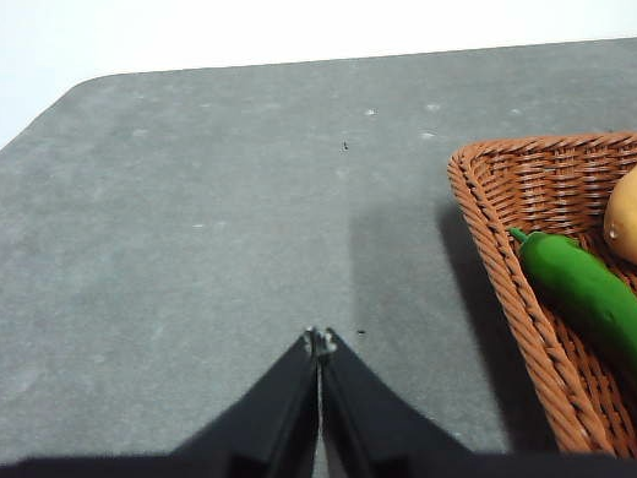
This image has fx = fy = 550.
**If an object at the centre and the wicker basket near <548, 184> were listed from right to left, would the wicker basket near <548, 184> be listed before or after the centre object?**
before

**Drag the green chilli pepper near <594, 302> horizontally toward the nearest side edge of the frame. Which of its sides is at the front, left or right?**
right

